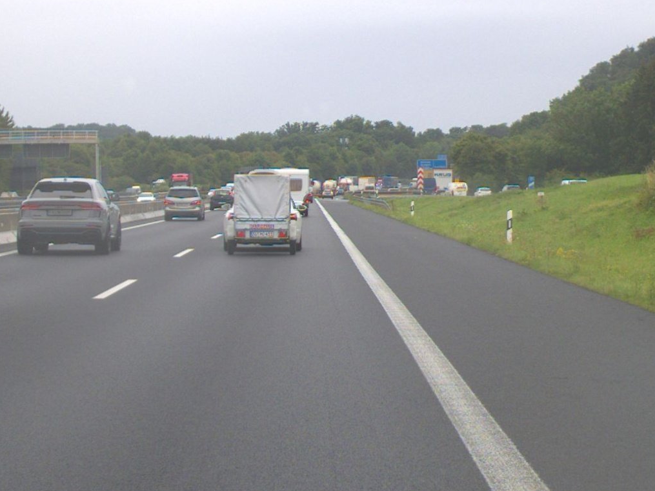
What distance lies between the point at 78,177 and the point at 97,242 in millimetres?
1496

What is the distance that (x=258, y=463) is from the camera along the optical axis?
12345 mm

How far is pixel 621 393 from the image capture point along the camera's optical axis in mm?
16152

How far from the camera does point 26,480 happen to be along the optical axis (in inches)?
446

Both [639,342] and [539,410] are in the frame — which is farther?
[639,342]

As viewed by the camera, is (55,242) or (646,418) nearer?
(646,418)

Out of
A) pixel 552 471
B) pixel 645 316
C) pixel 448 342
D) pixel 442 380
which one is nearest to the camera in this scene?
pixel 552 471

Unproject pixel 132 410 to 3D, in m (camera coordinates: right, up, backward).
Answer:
(-1.31, -1.11, -14.89)

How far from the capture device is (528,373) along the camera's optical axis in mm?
18416

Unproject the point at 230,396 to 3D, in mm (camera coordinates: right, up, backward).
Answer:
(-697, -1083, -15977)

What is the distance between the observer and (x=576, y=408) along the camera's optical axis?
608 inches

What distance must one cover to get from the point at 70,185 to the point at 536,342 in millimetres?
27336

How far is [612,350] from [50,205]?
28551 millimetres

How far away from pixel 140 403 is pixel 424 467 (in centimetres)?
384

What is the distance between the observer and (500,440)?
13.5 metres

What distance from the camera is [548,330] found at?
23914 millimetres

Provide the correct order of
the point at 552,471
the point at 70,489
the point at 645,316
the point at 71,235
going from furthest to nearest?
the point at 71,235 > the point at 645,316 > the point at 552,471 > the point at 70,489

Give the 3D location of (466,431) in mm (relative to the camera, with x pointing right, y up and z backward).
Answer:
(886, -1172, -14053)

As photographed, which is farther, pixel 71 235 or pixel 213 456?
pixel 71 235

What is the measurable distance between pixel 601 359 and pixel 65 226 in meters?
28.8

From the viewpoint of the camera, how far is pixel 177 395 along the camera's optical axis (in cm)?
1616

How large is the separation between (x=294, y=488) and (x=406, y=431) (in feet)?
8.71

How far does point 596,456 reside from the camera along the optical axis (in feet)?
41.8
